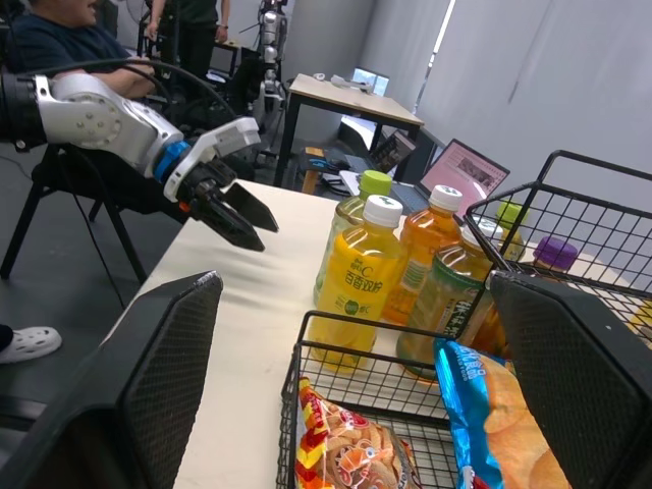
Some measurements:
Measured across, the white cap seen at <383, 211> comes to 3.0 cm.
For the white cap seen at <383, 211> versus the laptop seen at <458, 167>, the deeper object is the laptop.
